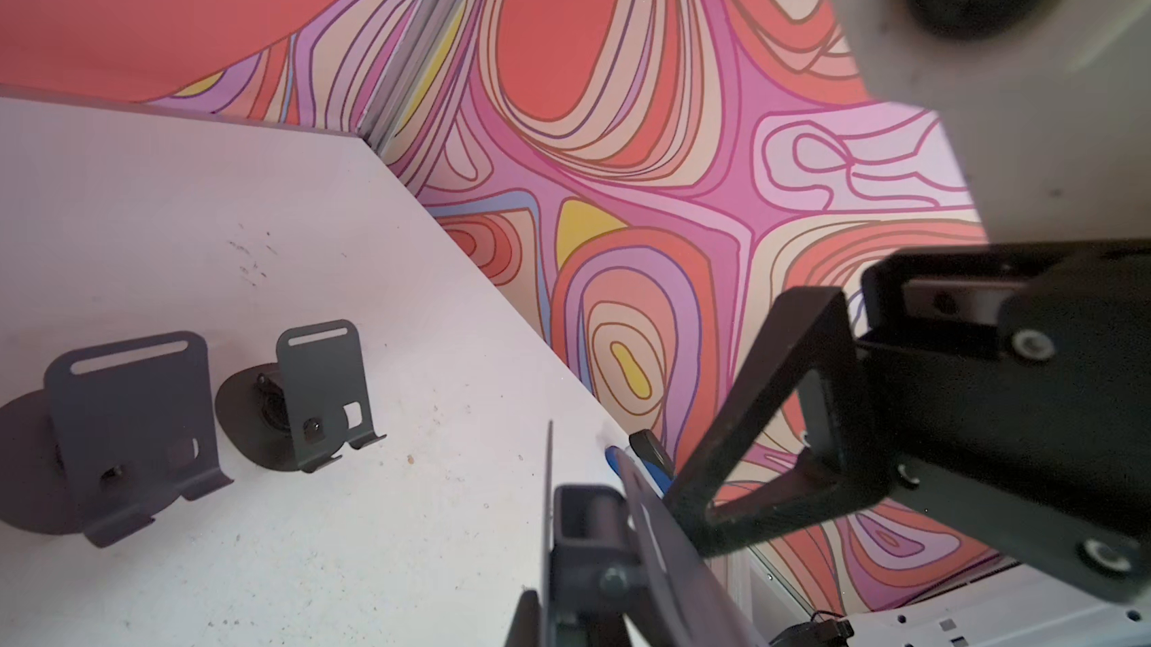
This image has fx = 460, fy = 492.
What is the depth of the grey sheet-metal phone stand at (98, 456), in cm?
19.7
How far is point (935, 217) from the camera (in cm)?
49.8
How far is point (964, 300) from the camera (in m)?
0.12
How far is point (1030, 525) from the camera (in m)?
0.11
